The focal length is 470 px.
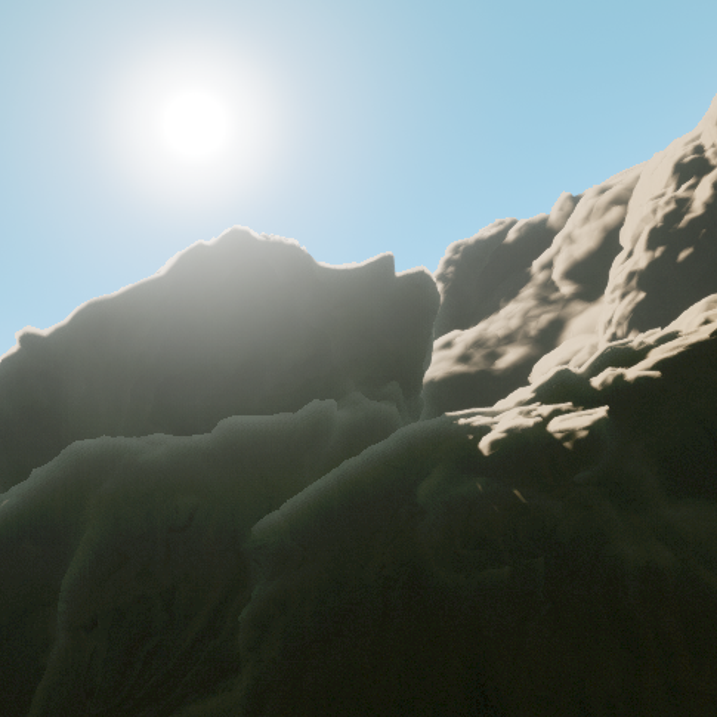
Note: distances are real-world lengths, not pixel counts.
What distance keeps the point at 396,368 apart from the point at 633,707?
38.1 m

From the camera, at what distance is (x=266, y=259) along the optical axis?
148ft

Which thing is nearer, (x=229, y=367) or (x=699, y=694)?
(x=699, y=694)

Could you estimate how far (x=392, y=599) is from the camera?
51.3 ft

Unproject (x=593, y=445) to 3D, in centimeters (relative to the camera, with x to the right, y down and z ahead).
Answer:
(749, 279, 1532)

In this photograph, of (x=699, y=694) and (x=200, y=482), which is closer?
(x=699, y=694)

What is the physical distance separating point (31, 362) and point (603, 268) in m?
80.6

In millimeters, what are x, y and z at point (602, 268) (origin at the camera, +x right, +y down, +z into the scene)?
(40415, -14963, 79637)

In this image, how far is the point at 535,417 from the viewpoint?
17718 mm

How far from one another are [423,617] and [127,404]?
29.3 meters

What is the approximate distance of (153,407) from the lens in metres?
34.4

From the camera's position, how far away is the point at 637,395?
56.4ft

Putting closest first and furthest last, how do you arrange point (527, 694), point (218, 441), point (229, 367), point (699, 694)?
point (699, 694), point (527, 694), point (218, 441), point (229, 367)

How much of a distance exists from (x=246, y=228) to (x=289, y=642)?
36623 mm

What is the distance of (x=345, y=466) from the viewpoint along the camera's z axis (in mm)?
17763

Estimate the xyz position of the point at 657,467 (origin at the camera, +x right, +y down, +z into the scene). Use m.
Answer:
(11.04, 4.06, 17.82)

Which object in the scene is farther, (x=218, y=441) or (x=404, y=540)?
(x=218, y=441)

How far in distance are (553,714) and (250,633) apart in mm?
9568

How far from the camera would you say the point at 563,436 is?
628 inches

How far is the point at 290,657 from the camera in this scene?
599 inches

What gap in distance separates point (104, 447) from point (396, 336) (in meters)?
33.6

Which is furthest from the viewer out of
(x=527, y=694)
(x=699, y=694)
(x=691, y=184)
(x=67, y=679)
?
(x=691, y=184)

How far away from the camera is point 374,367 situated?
156ft
